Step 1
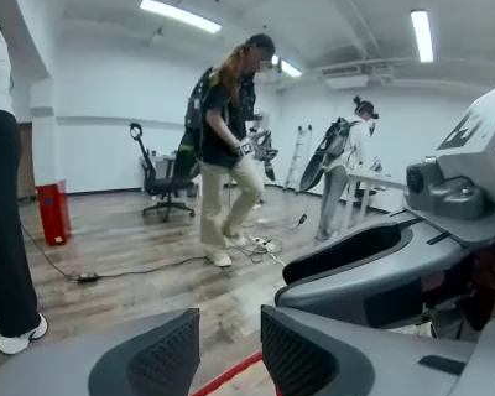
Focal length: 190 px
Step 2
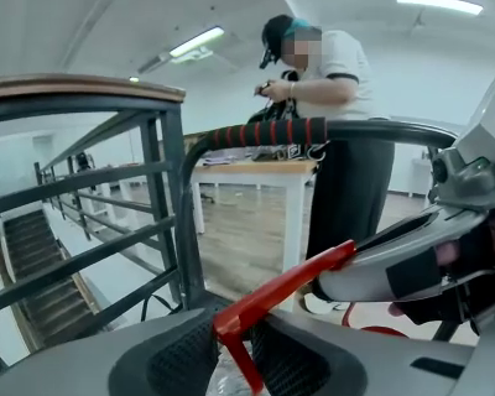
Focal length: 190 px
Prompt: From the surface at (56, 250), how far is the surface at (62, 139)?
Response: Approx. 310 centimetres

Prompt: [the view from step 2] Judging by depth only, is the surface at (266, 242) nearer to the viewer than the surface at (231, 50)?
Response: Yes

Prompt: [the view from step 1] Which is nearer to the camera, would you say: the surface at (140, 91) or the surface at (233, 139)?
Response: The surface at (233, 139)

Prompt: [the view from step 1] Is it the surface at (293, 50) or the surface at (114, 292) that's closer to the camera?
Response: The surface at (114, 292)

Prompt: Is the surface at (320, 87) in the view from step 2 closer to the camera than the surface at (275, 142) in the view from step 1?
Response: Yes

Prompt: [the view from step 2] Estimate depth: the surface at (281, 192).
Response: Approx. 366 centimetres

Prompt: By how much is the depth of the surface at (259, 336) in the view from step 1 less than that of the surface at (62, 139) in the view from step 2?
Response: 304 centimetres

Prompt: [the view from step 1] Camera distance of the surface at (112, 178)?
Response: Approx. 320 centimetres

